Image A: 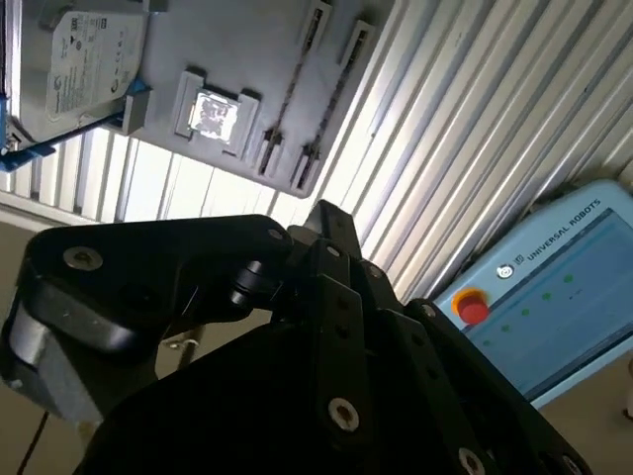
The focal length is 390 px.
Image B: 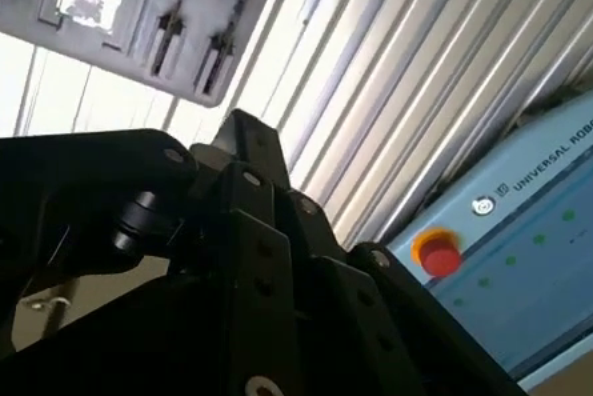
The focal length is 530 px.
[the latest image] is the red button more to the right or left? Right
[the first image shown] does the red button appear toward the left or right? Right
